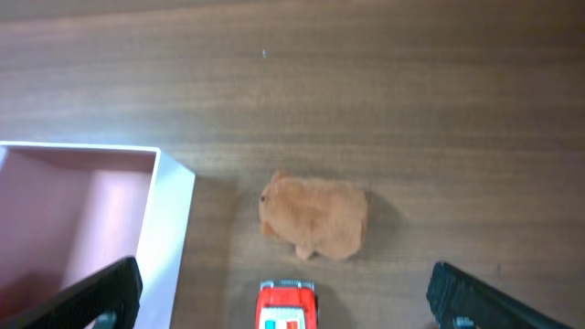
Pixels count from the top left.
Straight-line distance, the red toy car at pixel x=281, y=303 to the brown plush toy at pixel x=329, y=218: 9.1 centimeters.
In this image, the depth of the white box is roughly 37.3 centimeters.
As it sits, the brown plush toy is 8.6 centimeters tall.
